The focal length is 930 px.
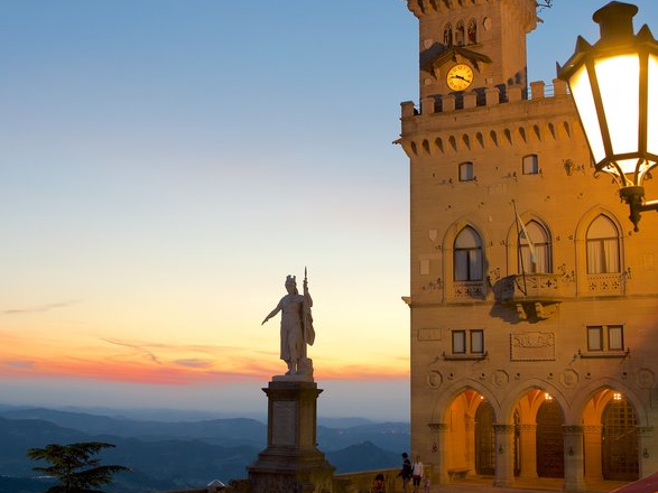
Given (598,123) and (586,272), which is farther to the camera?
(586,272)

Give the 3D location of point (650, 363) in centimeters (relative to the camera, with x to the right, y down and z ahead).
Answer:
(1093, 397, 3174)

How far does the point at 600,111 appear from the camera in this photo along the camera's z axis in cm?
421

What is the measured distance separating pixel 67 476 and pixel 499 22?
24.2 m

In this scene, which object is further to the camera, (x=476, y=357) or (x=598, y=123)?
(x=476, y=357)

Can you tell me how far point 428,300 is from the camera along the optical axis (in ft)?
118

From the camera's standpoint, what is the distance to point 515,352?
33.9m

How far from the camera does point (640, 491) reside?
5.17 metres

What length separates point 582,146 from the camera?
33730 millimetres

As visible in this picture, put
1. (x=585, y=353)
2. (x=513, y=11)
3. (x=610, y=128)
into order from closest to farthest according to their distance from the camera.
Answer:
(x=610, y=128), (x=585, y=353), (x=513, y=11)

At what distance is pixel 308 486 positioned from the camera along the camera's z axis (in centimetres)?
1794

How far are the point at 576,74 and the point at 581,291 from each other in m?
30.1

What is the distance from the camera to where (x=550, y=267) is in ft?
111

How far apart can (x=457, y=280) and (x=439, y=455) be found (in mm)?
6569

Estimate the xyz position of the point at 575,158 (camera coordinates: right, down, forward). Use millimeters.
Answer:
(9050, -3233, 34110)

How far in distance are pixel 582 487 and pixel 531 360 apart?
15.6 feet

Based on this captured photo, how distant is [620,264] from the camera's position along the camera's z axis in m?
32.7

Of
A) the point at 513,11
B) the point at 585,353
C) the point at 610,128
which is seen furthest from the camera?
the point at 513,11

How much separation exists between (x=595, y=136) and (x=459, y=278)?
31.6m

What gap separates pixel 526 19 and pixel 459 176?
379 inches

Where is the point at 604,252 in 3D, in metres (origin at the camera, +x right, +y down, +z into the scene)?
(9.82, 0.21, 33.19)

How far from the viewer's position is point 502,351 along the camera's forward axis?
1346 inches
